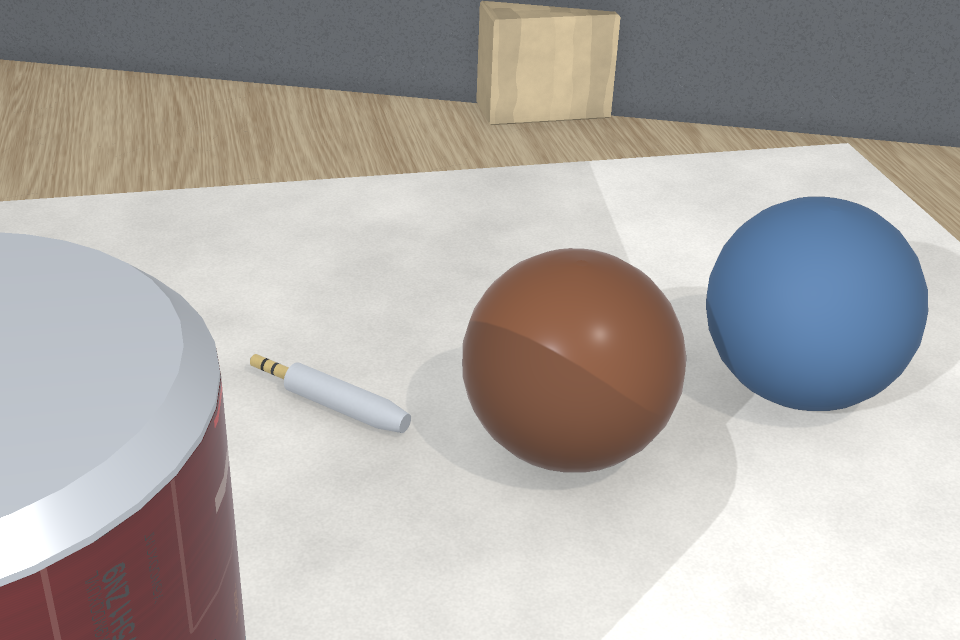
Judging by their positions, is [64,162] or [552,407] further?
[64,162]

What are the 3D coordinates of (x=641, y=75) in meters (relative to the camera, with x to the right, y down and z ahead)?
(0.317, -0.479, 2.438)

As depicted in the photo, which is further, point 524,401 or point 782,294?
point 782,294

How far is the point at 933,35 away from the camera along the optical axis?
2.311 meters

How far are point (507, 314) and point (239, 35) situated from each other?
236.5 cm

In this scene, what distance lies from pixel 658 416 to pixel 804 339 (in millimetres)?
44

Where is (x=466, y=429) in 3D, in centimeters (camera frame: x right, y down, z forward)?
(-0.3, 2.8, 31.9)

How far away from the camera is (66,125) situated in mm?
2361

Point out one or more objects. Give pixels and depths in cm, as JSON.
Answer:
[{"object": "ball", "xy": [817, 303], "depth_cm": 29.6}]

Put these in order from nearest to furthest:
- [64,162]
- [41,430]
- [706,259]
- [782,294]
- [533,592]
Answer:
1. [41,430]
2. [533,592]
3. [782,294]
4. [706,259]
5. [64,162]

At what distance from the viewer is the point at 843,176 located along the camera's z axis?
454mm

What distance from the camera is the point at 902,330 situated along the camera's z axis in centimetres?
30.1

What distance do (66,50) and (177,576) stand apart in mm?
2657

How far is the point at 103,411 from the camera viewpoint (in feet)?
0.458

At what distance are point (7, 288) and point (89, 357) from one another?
0.069 feet

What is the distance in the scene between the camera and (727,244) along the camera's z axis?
0.322 m

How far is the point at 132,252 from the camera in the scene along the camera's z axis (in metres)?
0.390

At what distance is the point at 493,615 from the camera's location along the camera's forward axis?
26.5cm
